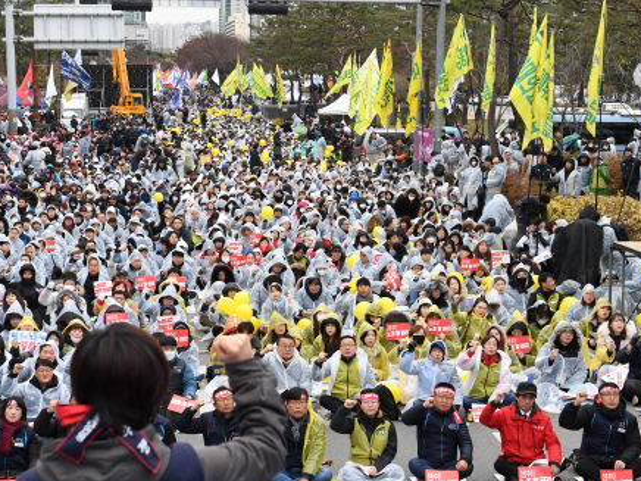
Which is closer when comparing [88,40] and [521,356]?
[521,356]

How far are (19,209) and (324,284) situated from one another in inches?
328

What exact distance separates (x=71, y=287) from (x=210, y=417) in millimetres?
4355

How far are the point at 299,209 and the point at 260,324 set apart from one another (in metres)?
8.42

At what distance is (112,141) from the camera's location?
34963mm

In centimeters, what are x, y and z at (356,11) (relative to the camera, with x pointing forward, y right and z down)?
(5084, 170, -1087)

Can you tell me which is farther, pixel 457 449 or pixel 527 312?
pixel 527 312

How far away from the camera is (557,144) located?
96.2 feet

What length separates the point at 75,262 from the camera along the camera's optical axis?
15.1 metres

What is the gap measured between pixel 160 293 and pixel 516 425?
244 inches

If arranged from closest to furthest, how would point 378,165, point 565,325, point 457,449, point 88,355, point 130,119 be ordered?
1. point 88,355
2. point 457,449
3. point 565,325
4. point 378,165
5. point 130,119

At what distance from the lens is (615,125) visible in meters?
37.6

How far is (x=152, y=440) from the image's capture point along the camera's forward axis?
2.02 m

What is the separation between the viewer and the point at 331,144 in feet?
123

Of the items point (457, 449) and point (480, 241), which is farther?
point (480, 241)

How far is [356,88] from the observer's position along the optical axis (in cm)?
2733

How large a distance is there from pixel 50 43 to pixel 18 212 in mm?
15011

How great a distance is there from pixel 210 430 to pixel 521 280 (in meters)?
6.16

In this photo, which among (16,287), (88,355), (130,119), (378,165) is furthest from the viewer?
(130,119)

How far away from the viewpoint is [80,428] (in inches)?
77.2

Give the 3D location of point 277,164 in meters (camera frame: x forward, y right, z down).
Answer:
(30.92, -1.25, -2.21)

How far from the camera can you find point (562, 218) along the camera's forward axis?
18439mm

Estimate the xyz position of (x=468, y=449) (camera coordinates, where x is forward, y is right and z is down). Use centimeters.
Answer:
(831, 113, 160)
